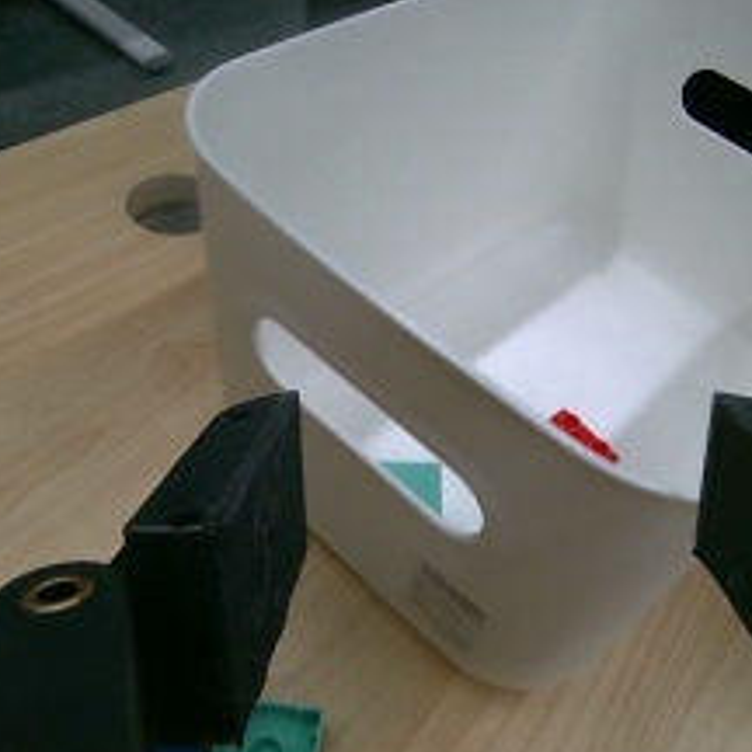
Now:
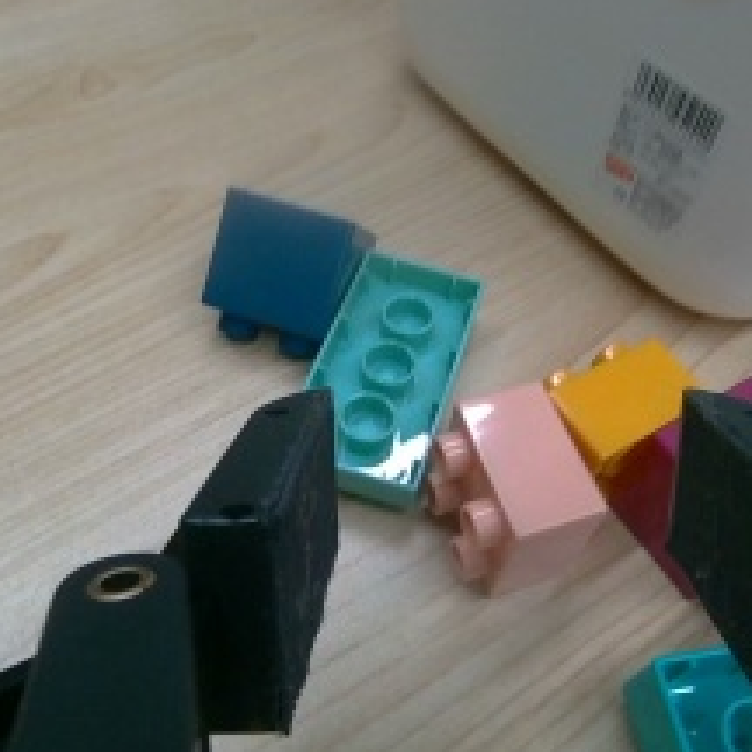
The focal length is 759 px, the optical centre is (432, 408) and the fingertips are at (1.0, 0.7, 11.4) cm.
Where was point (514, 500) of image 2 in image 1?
out of view
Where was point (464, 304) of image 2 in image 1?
[310, 730]
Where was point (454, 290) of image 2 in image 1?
[300, 717]
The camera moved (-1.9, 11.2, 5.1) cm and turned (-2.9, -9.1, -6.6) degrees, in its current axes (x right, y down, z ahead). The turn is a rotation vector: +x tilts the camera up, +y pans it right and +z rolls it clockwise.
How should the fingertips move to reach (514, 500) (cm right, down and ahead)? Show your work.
Match in image 1: out of view, so can't triangulate
Estimated depth ~ 14.2 cm
Right of the camera = (x - centre x) * depth / focal length = (514 - 432) * 14.2 / 759 = 1.5 cm
Down from the camera = (y - centre y) * depth / focal length = (500 - 408) * 14.2 / 759 = 1.7 cm
Offset = (right, down, depth) - fingertips = (1.5, 1.7, 14.2) - (1.0, 0.7, 11.4) = (0.5, 1.0, 2.8) cm
Between the fingers? no
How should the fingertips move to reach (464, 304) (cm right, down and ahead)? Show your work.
Match in image 1: (310, 730)
Lens distortion: small
Without the rotation = (310, 730) rotated by (2.9, 9.1, 6.6) degrees = (400, 672)
Parallax in y = 672 - 304 = 368 px
Pixels from centre = 672 - 408 = 264 px
Depth = (focal length * move down - pixels from centre * move ahead) / parallax = (759 * 11.2 - 264 * 5.1) / 368 = (8500.8 - 1346.4) / 368 = 7154.4 / 368 = 19.4 cm
Right of the camera = (x - centre x) * depth / focal length = (464 - 432) * 19.4 / 759 = 0.8 cm
Down from the camera = (y - centre y) * depth / focal length = (304 - 408) * 19.4 / 759 = -2.7 cm
Offset = (right, down, depth) - fingertips = (0.8, -2.7, 19.4) - (1.0, 0.7, 11.4) = (-0.2, -3.4, 8.0) cm
Between the fingers? no
